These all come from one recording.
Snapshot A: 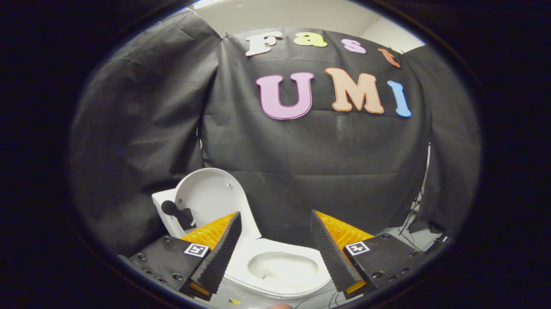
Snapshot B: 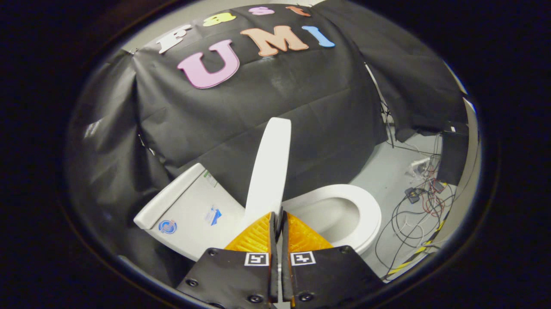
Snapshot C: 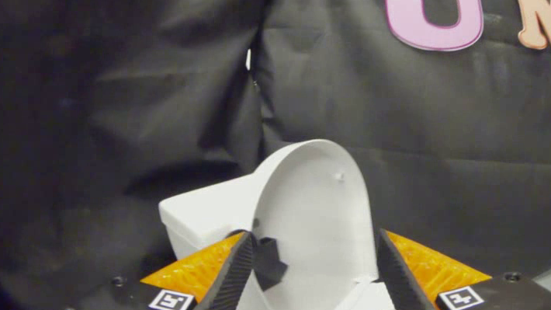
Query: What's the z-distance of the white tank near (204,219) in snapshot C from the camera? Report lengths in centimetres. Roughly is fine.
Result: 29 cm.
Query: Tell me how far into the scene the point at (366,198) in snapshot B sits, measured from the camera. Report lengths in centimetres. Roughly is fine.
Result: 34 cm.
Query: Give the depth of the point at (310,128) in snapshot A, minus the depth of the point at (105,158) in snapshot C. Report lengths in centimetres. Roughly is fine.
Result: 29 cm.
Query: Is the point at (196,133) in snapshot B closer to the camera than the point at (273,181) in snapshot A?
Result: Yes.
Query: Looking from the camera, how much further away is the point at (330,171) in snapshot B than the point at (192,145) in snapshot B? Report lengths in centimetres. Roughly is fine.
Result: 22 cm.
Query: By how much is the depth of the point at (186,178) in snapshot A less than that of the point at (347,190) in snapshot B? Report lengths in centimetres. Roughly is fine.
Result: 6 cm.
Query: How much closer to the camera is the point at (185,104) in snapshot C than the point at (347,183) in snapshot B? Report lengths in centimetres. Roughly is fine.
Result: 43 cm.
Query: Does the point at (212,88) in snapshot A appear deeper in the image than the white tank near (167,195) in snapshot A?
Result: Yes.
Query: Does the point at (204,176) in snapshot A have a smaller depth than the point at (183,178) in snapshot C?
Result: Yes.
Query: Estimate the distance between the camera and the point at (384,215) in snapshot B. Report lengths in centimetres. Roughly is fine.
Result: 54 cm.
